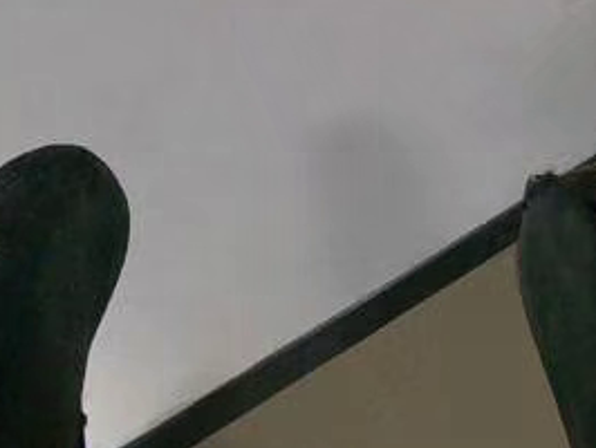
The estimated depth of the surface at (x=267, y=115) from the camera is 22.8 cm.
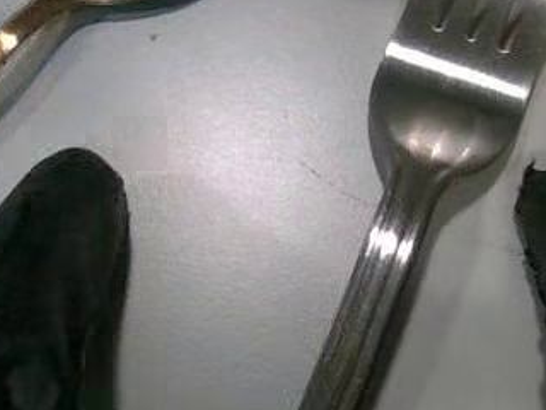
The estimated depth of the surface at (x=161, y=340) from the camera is 9.7 cm.
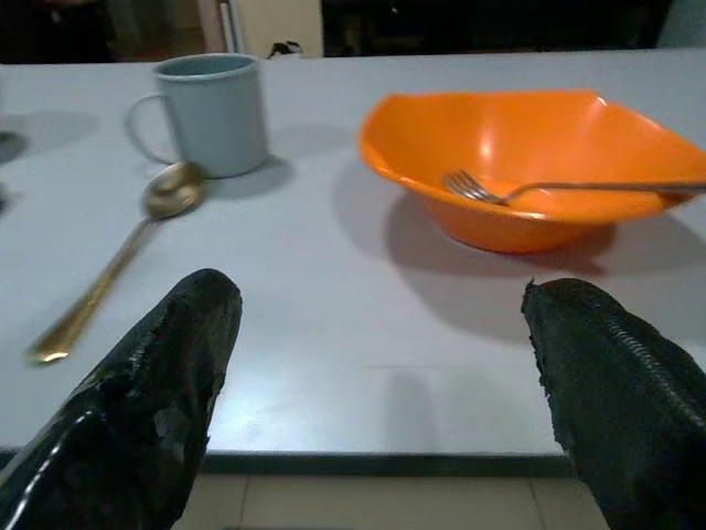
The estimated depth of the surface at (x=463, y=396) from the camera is 18.1 cm.
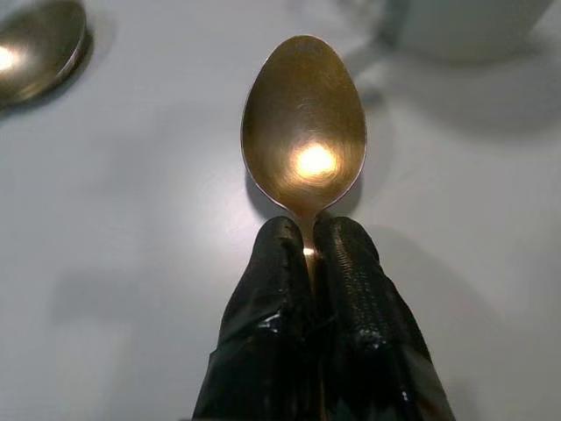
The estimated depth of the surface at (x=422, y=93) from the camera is 14.9 cm.
